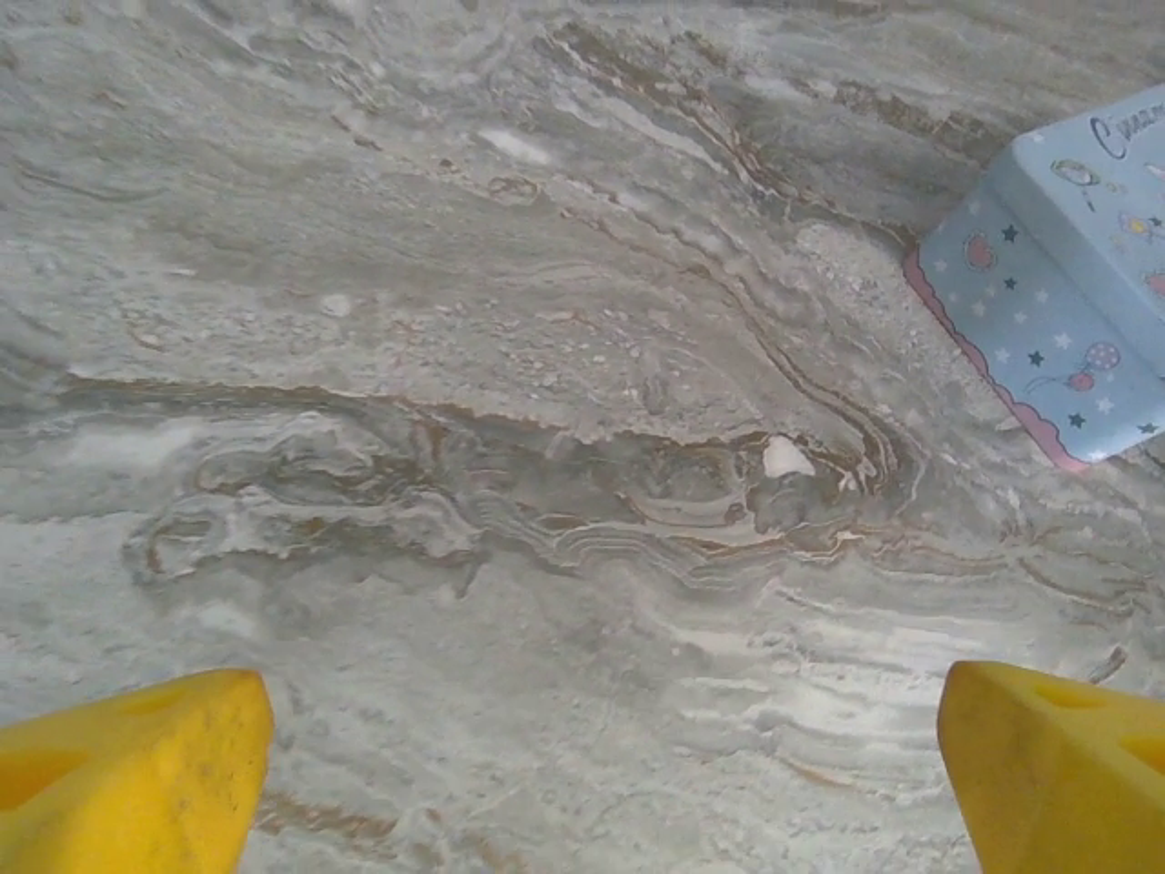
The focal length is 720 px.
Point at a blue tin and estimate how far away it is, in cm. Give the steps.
Position in the image: (1042, 274)
Opposite edges: (1034, 132), (1034, 437)
Apparent span = 437 - 132 = 305 px
True span ~ 12.7 cm
Distance = focal length * true span / apparent span = 720 * 12.7 / 305 = 30.0 cm
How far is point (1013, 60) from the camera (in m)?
0.449
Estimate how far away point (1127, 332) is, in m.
0.264
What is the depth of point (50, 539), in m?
0.206
